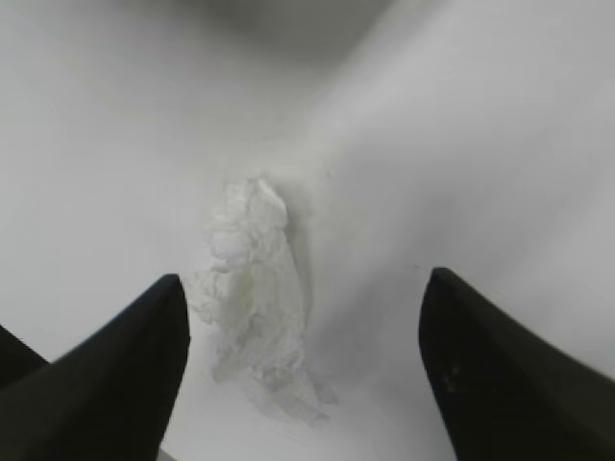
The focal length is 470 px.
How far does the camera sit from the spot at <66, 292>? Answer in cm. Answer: About 18.0 centimeters
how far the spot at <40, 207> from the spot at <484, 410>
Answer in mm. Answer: About 160 millimeters
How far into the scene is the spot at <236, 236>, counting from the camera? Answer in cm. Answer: About 15.9 centimeters
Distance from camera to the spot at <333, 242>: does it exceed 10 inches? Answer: No
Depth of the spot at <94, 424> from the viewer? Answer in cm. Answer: About 7.1 centimeters
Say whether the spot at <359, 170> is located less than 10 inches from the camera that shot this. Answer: Yes
